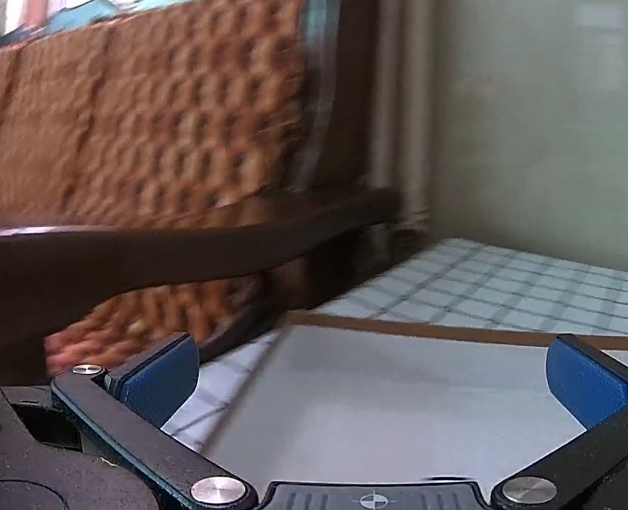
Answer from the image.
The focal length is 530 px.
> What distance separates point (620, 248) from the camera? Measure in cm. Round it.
Estimated at 61 centimeters.
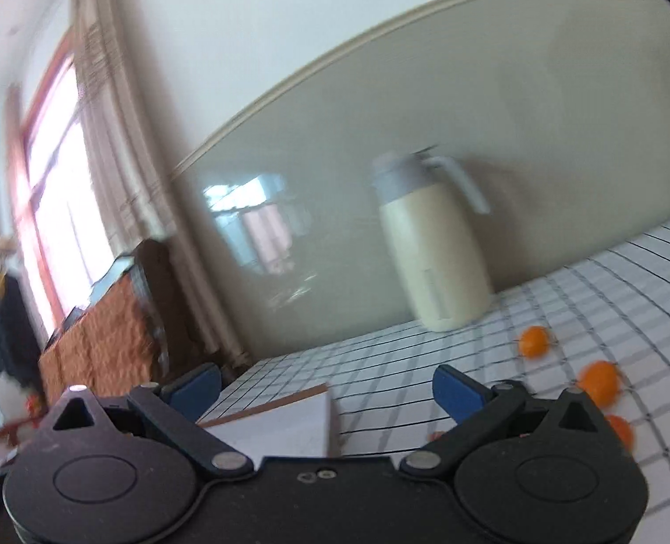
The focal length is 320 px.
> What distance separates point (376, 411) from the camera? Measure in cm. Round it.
Estimated at 35 centimeters.
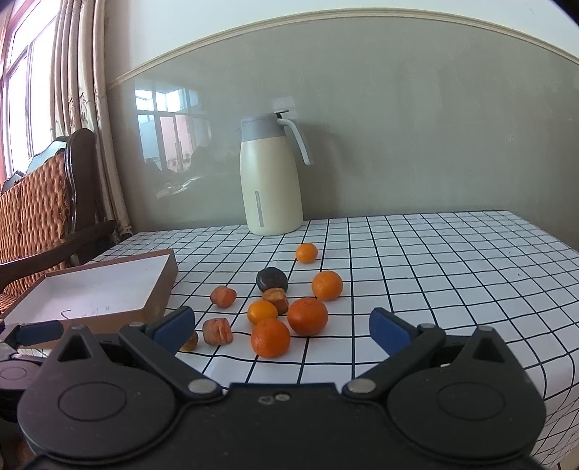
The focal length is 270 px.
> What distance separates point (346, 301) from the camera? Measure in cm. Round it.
Estimated at 33 centimeters.
